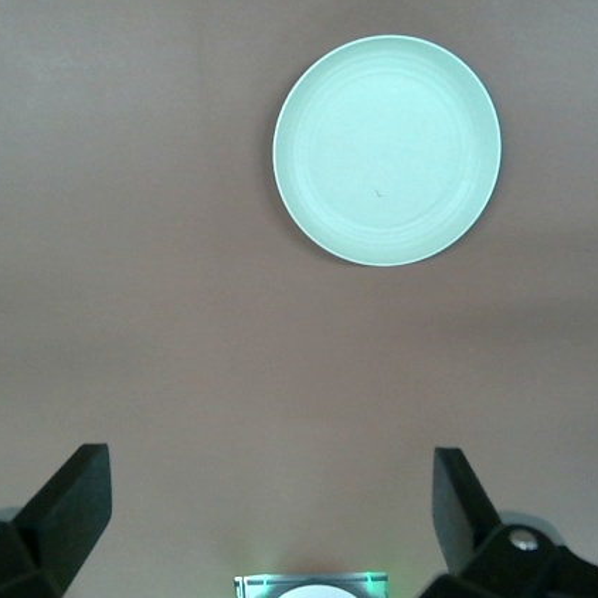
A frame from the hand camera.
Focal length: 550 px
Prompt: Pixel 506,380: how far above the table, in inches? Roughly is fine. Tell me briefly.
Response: Its height is 0 inches.

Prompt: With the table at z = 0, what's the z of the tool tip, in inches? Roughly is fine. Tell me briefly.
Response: The drop is 17 inches.

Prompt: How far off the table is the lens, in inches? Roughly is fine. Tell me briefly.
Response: It's 23 inches up.

